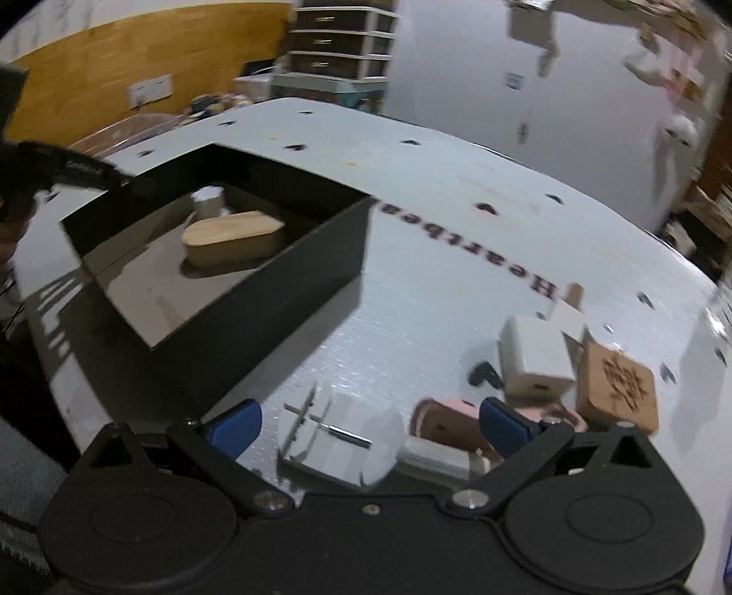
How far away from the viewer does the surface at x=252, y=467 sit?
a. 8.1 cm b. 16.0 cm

b. 16.0 cm

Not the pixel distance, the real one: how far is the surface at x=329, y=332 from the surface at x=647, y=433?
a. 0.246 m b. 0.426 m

a. 0.246 m

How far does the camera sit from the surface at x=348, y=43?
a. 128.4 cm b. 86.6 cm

b. 86.6 cm

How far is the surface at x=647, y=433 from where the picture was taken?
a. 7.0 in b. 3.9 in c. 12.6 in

a. 7.0 in

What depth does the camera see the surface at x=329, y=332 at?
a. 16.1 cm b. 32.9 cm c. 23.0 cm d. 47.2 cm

c. 23.0 cm

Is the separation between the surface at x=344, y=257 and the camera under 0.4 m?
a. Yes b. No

a. Yes

